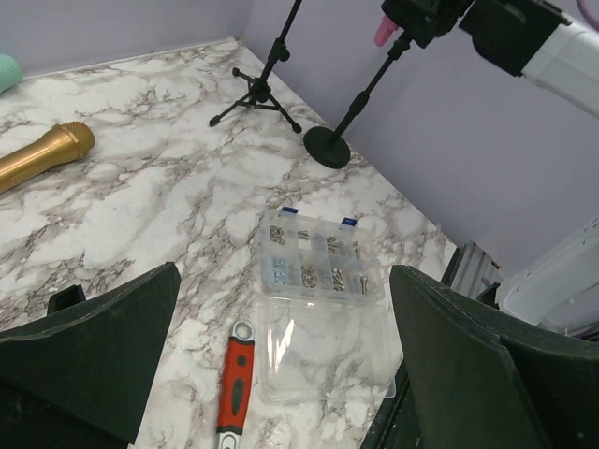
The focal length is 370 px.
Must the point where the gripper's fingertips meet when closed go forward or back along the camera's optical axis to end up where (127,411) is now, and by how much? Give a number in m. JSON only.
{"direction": "back", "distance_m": 0.044}

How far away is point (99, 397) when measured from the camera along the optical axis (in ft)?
0.298

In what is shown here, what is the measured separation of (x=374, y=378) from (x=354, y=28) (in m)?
0.674

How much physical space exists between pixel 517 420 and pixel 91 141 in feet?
1.837

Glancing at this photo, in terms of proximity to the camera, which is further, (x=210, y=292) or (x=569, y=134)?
(x=569, y=134)

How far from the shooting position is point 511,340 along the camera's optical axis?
0.236 ft

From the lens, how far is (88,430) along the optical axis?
0.086 meters

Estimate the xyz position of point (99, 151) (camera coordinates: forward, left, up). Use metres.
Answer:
(0.531, 0.295, 0.114)

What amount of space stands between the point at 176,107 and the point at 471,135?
57.3cm

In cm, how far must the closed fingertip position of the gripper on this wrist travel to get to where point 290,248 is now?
42.2

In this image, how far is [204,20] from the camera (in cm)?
76.0

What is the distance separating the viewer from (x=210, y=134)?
655 millimetres

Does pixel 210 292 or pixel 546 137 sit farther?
pixel 546 137

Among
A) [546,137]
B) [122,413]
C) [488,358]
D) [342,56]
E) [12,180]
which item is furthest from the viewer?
[342,56]

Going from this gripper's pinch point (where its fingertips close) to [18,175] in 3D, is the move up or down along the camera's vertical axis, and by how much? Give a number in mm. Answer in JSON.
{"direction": "up", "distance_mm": 83}

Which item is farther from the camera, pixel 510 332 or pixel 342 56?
pixel 342 56

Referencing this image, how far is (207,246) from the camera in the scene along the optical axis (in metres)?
0.528

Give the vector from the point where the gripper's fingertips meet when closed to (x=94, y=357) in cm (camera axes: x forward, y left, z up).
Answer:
(-6.1, 4.4, -1.3)

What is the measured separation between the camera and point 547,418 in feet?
0.195

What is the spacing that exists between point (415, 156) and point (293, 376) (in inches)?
21.88

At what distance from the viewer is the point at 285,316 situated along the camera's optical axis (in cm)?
52.5

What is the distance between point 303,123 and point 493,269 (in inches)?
21.64

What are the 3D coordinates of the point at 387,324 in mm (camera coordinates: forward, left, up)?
(606, -141, -158)

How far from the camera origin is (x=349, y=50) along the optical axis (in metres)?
0.786

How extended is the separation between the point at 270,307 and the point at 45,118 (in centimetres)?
42.1

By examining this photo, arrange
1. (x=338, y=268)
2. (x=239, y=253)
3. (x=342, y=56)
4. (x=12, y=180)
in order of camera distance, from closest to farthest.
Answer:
(x=12, y=180), (x=239, y=253), (x=338, y=268), (x=342, y=56)

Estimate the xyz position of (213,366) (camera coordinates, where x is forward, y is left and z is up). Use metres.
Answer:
(0.442, 0.107, -0.166)
